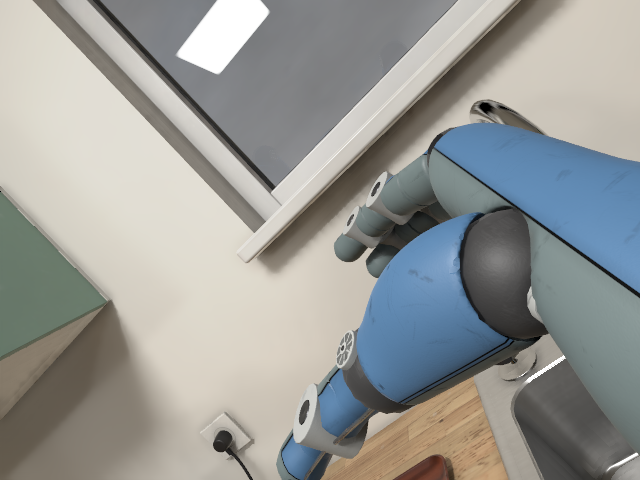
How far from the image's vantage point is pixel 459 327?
0.377 feet

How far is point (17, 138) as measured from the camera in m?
0.787

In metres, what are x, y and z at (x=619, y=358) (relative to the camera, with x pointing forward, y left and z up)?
(0.073, -0.056, -0.022)

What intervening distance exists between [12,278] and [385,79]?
761 mm

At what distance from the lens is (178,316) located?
31.80 inches

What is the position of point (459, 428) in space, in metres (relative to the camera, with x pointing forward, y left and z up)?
(0.612, -0.219, -0.296)

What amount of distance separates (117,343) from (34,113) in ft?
1.630

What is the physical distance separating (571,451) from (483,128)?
0.620 meters

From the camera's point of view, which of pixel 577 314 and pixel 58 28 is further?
pixel 58 28

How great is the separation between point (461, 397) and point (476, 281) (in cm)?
64.9

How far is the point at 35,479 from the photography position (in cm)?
98.9

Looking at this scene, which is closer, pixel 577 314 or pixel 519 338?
pixel 577 314

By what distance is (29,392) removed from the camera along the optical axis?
92.9 cm

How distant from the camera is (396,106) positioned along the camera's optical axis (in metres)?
0.588

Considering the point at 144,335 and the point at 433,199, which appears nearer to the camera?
the point at 433,199

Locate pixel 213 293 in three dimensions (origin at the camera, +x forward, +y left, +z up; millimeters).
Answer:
(781, 213, -107)

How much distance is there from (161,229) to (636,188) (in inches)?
30.96

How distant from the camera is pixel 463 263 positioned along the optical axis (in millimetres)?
114

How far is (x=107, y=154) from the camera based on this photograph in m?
0.758

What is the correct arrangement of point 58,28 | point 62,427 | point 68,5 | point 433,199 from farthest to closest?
point 62,427 > point 68,5 > point 58,28 > point 433,199

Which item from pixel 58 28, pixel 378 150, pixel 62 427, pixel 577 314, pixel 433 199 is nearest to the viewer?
pixel 577 314

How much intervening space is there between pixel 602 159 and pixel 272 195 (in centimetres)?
73.1

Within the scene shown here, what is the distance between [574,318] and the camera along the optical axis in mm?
83
